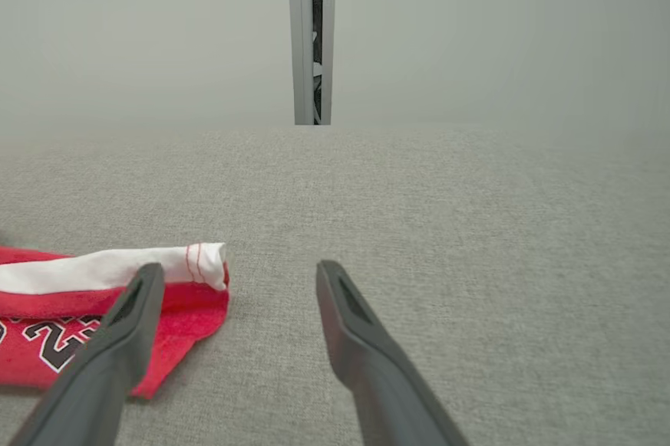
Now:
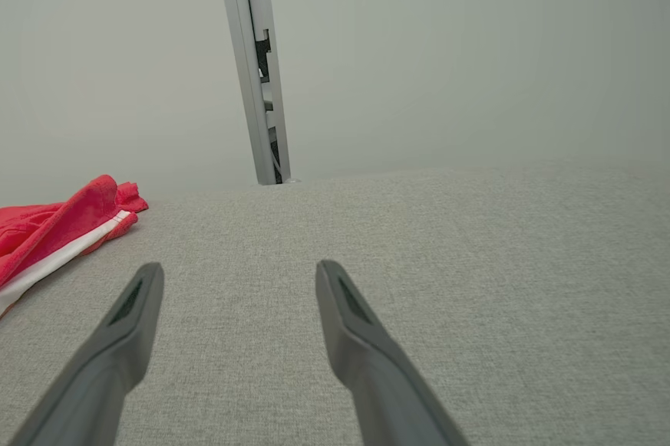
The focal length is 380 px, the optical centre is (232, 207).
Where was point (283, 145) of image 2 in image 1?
[327, 89]
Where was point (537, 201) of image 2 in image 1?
[620, 160]
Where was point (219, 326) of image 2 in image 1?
[270, 250]
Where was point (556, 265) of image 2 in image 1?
[644, 223]
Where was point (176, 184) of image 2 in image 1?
[209, 122]
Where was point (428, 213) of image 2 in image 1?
[498, 160]
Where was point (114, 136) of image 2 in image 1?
[149, 64]
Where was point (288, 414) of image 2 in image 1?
hidden
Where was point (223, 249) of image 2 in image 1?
[272, 178]
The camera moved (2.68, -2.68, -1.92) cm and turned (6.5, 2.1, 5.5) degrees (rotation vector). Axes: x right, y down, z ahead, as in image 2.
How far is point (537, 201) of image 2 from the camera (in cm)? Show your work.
Same point in image 1: (620, 160)
Lens distortion: too large to triangulate
Estimated depth ≈ 30.9 cm
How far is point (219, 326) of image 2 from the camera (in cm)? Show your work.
Same point in image 1: (270, 250)
Lens distortion: small
Corrected for the turn = (270, 250) rotated by (-6.5, -2.1, -5.5) degrees = (263, 291)
Parallax in x = 263 − 219 = 44 px
Pixels from centre = 263 − 232 = 31 px
Depth = (focal length × move right − pixels from centre × move ahead) / parallax = (380 × 2.68 − 31 × (-1.92)) / 44 = (1018.4 − (-59.52)) / 44 = 1077.92 / 44 = 24.5 cm
